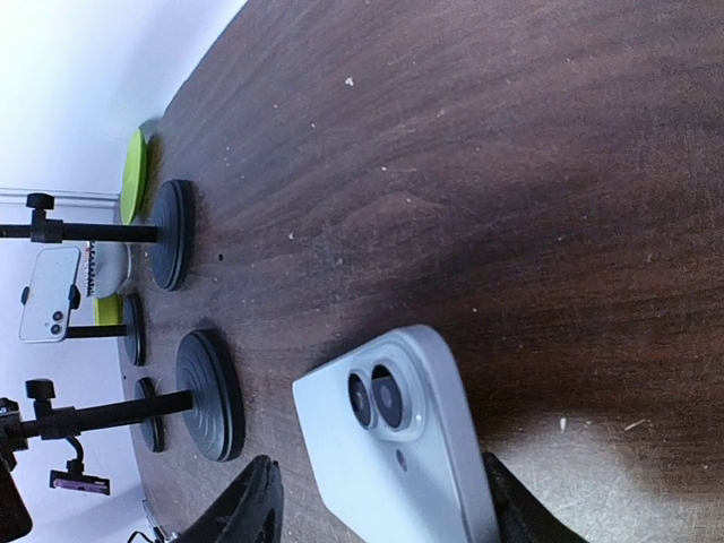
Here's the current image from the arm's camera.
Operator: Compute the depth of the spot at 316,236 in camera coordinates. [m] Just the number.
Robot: 0.191
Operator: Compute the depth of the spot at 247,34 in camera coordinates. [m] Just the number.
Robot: 0.262
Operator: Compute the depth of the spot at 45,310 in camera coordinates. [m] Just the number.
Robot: 0.357
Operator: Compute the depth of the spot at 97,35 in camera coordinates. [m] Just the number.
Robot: 0.291
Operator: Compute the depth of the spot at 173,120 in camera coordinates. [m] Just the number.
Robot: 0.391
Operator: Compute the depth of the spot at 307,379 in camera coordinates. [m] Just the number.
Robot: 0.181
